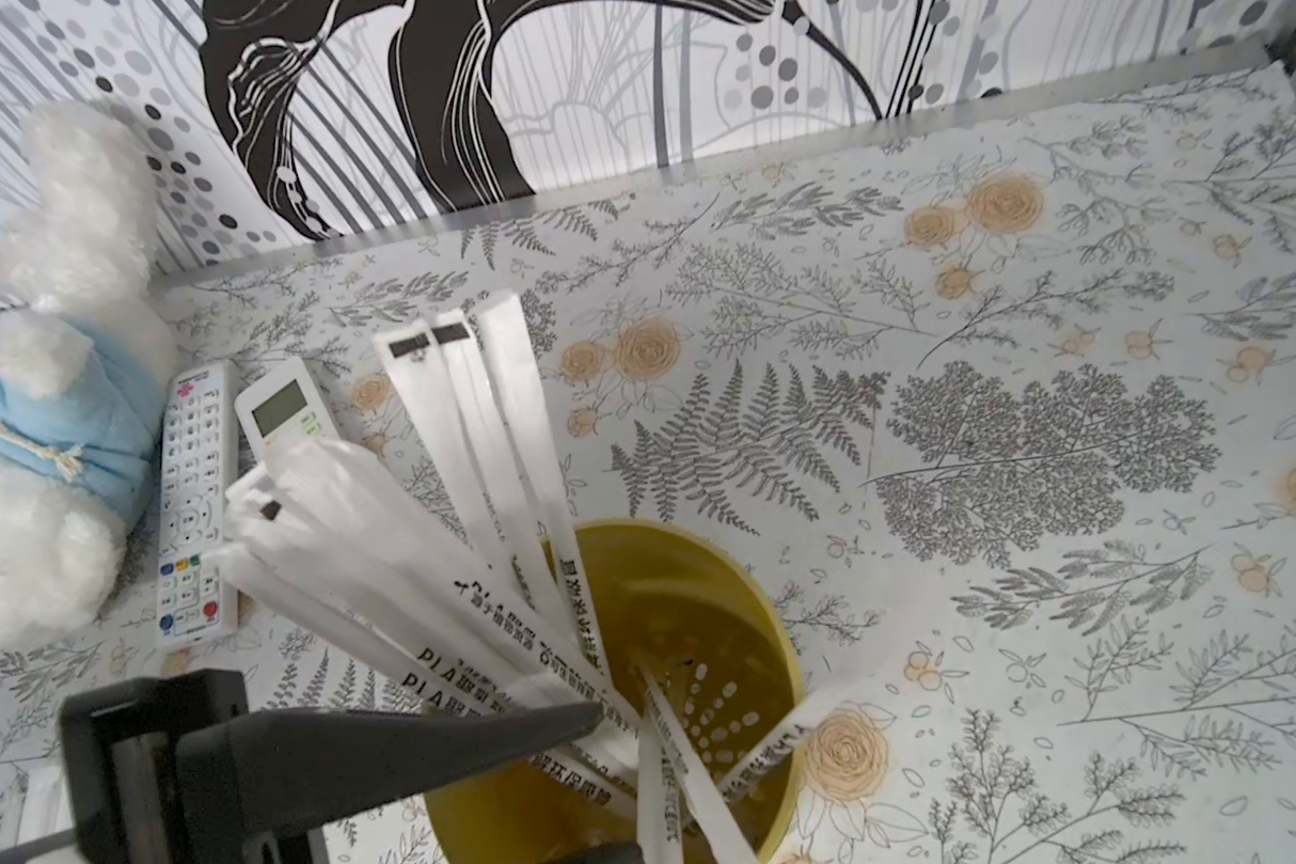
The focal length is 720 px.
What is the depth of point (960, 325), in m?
0.388
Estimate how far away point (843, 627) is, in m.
0.349
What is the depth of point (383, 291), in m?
0.503
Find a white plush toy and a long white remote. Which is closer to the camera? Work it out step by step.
White plush toy: at (14, 499), depth ≈ 39.9 cm
Long white remote: at (200, 441), depth ≈ 46.7 cm
Compare the depths: 39.9 < 46.7
Closer: white plush toy
